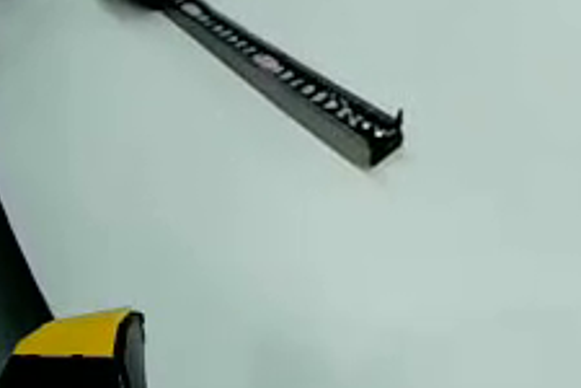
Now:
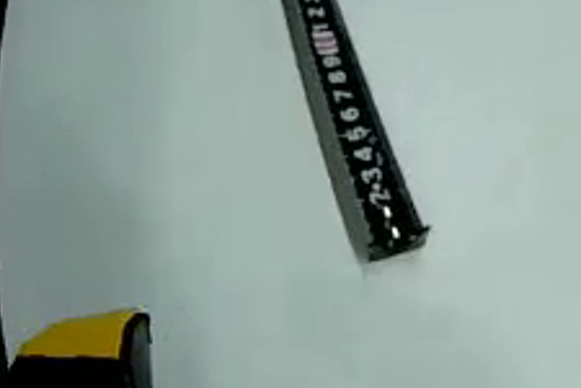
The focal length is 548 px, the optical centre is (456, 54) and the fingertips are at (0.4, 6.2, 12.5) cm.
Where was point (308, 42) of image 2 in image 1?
[255, 68]
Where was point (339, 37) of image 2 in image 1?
[276, 55]
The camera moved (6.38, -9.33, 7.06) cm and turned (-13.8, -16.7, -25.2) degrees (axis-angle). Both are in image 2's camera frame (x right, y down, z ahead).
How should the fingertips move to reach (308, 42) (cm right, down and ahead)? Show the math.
Match in image 1: (255, 68)
Lens distortion: small
Without the rotation = (255, 68) rotated by (13.8, 16.7, 25.2) degrees = (456, -111)
Disparity in y = -111 − 42 = -153 px
Pixels from centre = -111 − 54 = -165 px
Depth = (focal length × move down − pixels from centre × move ahead) ÷ disparity = (548 × (-9.33) − (-165) × 7.06) ÷ (-153) = (-5112.84 − (-1164.9)) ÷ (-153) = -3947.94 ÷ (-153) = 25.8 cm
Right of the camera = (x − centre x) × depth ÷ focal length = (308 − 456) × 25.8 ÷ 548 = -7.0 cm
Down from the camera = (y − centre y) × depth ÷ focal length = (42 − 54) × 25.8 ÷ 548 = -0.6 cm
Offset = (right, down, depth) − fingertips = (-7.0, -0.6, 25.8) − (0.4, 6.2, 12.5) = (-7.4, -6.8, 13.3) cm
Would closing now pinch that exact spot? no
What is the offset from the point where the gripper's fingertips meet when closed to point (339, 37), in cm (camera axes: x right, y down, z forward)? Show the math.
Match in image 1: (276, 55)
Lens distortion: small
Without the rotation = (276, 55) rotated by (13.8, 16.7, 25.2) degrees = (479, -116)
Disparity in y = -116 − 37 = -153 px
Pixels from centre = -116 − 54 = -170 px
Depth = (focal length × move down − pixels from centre × move ahead) ÷ disparity = (548 × (-9.33) − (-170) × 7.06) ÷ (-153) = (-5112.84 − (-1200.2)) ÷ (-153) = -3912.64 ÷ (-153) = 25.6 cm
Right of the camera = (x − centre x) × depth ÷ focal length = (339 − 456) × 25.6 ÷ 548 = -5.5 cm
Down from the camera = (y − centre y) × depth ÷ focal length = (37 − 54) × 25.6 ÷ 548 = -0.8 cm
Offset = (right, down, depth) − fingertips = (-5.5, -0.8, 25.6) − (0.4, 6.2, 12.5) = (-5.9, -7.0, 13.1) cm
Would closing now pinch that exact spot? no
